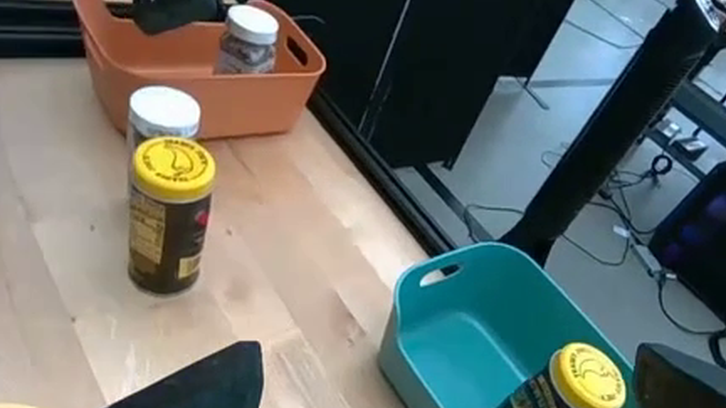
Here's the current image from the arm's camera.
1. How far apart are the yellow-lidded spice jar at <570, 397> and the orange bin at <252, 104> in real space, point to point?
38.1 centimeters
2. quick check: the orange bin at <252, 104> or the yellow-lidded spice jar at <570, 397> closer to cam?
the yellow-lidded spice jar
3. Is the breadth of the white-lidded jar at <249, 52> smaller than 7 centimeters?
yep
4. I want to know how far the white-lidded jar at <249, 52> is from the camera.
49.3 centimeters
